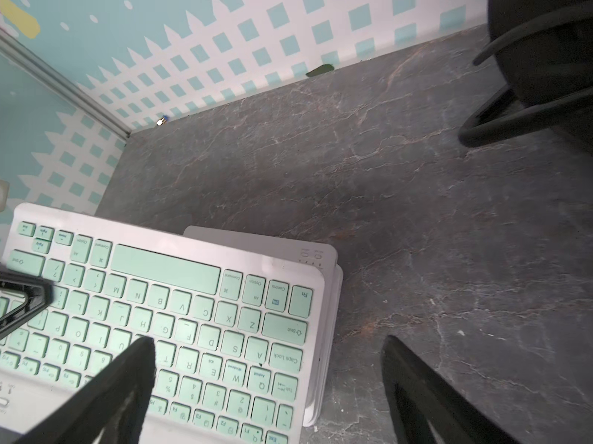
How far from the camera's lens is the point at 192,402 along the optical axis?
6.65 inches

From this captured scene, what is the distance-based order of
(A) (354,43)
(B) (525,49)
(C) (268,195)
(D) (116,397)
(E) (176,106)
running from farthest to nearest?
1. (E) (176,106)
2. (A) (354,43)
3. (C) (268,195)
4. (B) (525,49)
5. (D) (116,397)

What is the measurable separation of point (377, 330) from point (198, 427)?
18.0cm

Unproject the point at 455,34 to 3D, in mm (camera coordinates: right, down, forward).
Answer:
(216, -241, 365)

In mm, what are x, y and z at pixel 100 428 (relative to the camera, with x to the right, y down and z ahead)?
(-55, 54, 64)

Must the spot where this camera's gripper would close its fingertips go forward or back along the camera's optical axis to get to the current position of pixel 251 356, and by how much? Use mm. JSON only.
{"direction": "forward", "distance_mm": 76}

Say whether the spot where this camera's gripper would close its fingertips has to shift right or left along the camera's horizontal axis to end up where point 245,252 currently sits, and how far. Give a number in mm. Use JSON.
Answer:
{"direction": "left", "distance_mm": 26}

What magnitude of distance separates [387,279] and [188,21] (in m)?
0.515

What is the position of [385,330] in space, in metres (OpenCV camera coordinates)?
(0.086, 0.101, 0.263)

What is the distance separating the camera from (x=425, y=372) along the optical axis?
80mm

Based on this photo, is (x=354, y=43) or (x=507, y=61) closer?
(x=507, y=61)

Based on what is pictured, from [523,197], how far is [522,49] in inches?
4.82

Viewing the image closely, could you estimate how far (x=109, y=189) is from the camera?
607mm

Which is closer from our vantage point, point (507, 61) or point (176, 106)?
point (507, 61)

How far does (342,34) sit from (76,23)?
527 mm

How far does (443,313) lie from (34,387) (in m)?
0.338

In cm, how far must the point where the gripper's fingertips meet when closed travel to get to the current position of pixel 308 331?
8.2

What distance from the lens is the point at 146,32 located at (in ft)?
1.468

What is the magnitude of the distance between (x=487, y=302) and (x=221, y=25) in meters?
0.531

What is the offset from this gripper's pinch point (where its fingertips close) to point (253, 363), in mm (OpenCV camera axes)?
(-19, 42, 75)

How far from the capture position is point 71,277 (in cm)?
17.0

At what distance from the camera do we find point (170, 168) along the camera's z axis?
52.7cm

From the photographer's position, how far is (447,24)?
402mm

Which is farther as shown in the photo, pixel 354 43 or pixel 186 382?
pixel 354 43

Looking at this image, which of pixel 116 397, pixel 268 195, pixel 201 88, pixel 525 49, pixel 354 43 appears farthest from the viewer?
pixel 201 88

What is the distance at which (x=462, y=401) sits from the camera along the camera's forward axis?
0.228 ft

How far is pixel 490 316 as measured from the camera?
240 millimetres
